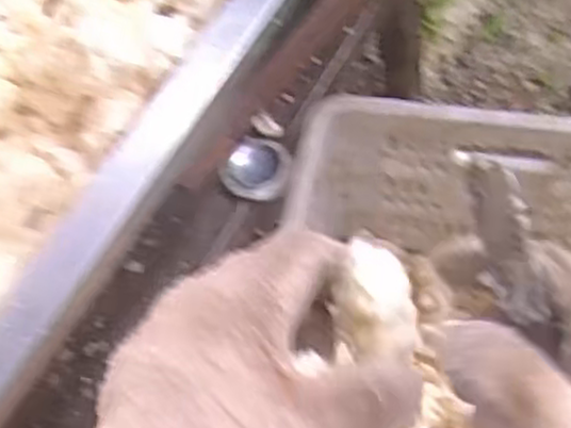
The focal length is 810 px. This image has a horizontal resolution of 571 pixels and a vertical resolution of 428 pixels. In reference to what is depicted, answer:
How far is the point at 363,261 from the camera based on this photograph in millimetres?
305

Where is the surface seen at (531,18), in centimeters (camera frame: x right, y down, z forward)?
(33.3, -26.5, 109.7)

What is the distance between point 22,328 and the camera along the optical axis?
42.8 centimetres

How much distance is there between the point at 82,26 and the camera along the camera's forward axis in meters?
0.493

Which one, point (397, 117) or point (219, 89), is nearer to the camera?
point (219, 89)

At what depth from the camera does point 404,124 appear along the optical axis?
0.717 metres

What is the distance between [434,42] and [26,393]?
0.799 meters

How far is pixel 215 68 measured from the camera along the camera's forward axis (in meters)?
0.514

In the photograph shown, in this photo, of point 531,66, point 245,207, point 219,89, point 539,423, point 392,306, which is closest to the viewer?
point 539,423

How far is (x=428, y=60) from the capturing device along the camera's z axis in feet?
3.492

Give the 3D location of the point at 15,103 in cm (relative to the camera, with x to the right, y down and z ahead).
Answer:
(-17.4, -7.1, 52.3)

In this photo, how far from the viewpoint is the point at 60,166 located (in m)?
0.523

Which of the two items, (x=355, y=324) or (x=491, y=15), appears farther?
(x=491, y=15)

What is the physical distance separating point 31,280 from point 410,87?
66.1cm

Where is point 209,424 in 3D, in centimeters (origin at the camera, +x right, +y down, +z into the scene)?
(-2.5, 6.8, 26.3)

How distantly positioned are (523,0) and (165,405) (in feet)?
3.250

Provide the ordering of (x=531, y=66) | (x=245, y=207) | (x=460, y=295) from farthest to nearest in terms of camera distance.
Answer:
(x=531, y=66)
(x=245, y=207)
(x=460, y=295)

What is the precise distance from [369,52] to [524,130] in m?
0.393

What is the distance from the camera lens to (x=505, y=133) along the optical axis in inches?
27.87

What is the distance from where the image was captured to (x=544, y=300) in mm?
299

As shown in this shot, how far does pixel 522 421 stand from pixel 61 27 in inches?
14.04

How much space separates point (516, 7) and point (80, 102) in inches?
29.89

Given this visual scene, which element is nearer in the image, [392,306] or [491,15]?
[392,306]
